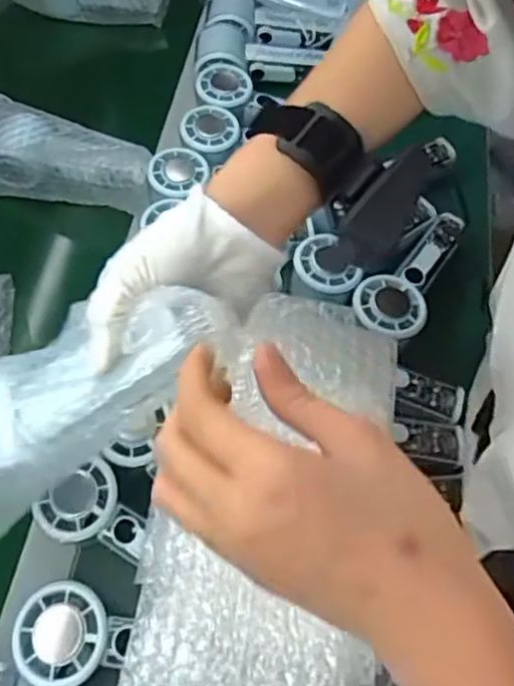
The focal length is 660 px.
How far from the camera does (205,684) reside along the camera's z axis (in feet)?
1.288

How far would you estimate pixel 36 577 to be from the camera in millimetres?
474

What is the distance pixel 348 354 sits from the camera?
46.7 centimetres

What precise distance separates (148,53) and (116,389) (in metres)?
0.656

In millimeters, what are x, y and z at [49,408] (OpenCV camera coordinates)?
(-100, 30, 315)

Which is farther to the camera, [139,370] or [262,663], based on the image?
[262,663]

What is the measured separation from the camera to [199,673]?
0.395 m

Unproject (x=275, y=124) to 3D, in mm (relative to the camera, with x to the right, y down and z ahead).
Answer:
(9, -116, 336)

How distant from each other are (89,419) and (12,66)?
0.643 meters

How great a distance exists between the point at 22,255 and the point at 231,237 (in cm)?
53.9

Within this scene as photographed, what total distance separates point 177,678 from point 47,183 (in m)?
0.431

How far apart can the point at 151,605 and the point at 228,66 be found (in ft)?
1.626

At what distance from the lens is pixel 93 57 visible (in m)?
0.796

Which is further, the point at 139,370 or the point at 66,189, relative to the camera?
the point at 66,189

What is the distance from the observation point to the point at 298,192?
333mm

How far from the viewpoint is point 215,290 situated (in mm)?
342

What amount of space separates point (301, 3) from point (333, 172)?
0.483m

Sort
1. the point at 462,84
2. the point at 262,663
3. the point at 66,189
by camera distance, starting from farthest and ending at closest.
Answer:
the point at 66,189, the point at 262,663, the point at 462,84

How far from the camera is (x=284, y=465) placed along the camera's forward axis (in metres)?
0.243

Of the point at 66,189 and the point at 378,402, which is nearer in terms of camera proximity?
the point at 378,402

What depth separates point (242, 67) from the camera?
652mm

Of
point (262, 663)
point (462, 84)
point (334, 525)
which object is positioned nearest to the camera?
point (334, 525)

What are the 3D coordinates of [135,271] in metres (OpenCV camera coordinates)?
(-0.060, -0.036, 0.316)
